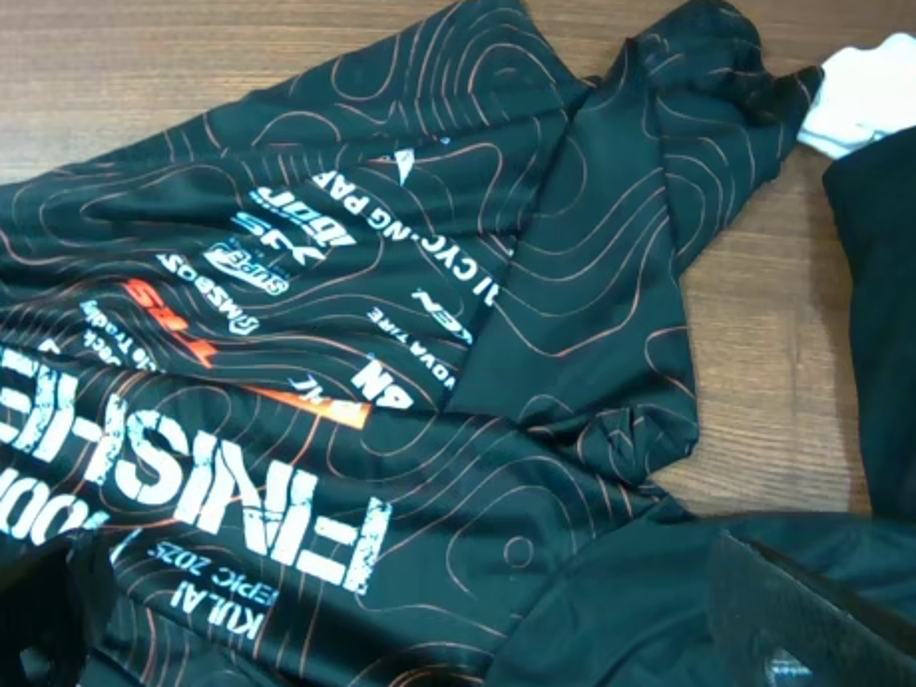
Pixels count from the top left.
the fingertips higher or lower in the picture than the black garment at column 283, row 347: Lower.
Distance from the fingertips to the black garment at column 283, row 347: 0.278 metres.
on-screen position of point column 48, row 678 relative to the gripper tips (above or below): Below.
